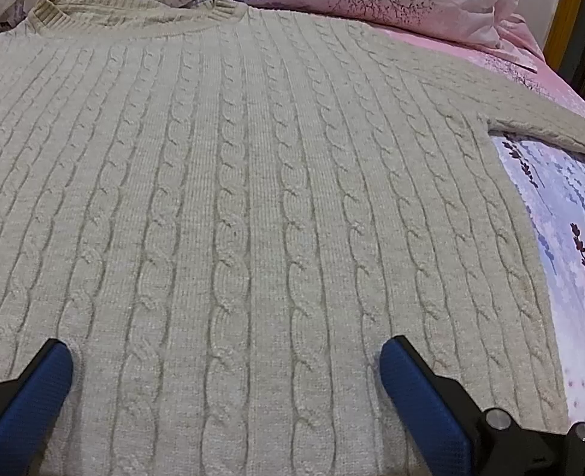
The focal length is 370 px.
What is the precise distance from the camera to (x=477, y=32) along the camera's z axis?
0.368 m

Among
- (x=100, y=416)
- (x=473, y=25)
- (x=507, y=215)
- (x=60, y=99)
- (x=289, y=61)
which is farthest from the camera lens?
(x=473, y=25)

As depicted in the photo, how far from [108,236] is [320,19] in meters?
0.289

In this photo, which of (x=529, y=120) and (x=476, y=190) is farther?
(x=529, y=120)

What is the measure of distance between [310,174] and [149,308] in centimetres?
9.3

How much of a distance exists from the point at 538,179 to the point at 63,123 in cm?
30.3

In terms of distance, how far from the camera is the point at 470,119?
220 mm

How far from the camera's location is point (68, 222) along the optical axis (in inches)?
5.20

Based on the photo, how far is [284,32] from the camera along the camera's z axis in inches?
11.34

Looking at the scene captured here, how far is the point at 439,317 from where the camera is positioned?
130 millimetres

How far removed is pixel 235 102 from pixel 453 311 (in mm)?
158

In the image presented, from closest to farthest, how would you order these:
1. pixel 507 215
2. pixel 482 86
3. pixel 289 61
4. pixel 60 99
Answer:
pixel 507 215 → pixel 60 99 → pixel 289 61 → pixel 482 86

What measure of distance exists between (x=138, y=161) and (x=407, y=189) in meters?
0.128

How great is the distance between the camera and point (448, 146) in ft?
0.652

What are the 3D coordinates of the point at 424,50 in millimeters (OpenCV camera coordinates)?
(133, -175, 306)

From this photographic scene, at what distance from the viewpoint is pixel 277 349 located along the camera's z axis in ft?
0.374

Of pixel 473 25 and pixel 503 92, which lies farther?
pixel 473 25

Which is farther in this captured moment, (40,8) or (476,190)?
(40,8)

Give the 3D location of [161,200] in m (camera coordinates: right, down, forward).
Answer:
(-0.054, -0.016, 0.146)

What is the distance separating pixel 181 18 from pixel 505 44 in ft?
1.431

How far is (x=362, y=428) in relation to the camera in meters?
0.101

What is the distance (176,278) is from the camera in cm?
12.5

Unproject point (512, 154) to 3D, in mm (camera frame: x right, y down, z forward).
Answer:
(158, -57, 224)
